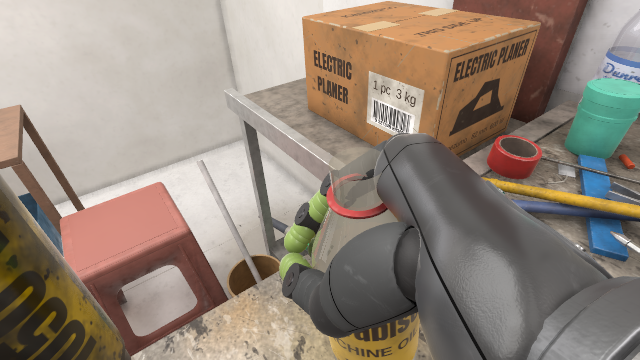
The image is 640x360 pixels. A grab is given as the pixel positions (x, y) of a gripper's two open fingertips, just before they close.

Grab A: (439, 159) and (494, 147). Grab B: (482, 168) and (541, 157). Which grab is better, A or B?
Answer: B

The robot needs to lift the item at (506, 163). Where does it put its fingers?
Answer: [[480, 154], [545, 171]]

